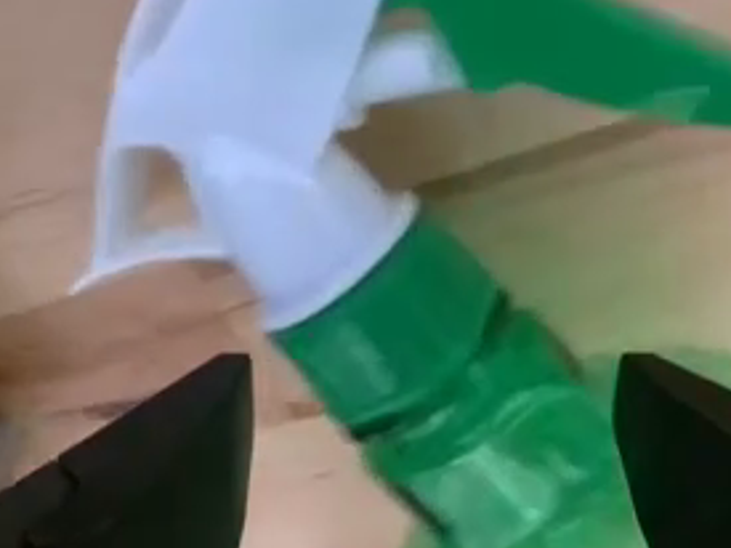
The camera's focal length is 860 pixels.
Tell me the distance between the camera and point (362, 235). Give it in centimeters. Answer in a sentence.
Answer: The camera is 10.3 cm from point (362, 235).
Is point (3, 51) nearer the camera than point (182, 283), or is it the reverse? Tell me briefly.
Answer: Point (3, 51), by the look of it.
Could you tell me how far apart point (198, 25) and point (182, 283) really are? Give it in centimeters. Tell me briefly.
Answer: Best guess: 6.2 cm.
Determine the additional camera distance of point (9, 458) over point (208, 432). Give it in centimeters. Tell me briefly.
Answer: Roughly 8.4 cm.
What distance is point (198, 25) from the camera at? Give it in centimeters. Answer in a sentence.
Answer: The camera is 9.1 cm from point (198, 25).
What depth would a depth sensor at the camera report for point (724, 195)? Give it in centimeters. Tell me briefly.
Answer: Estimated at 14.4 cm.
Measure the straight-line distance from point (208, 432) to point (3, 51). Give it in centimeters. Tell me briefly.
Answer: roughly 6.3 cm
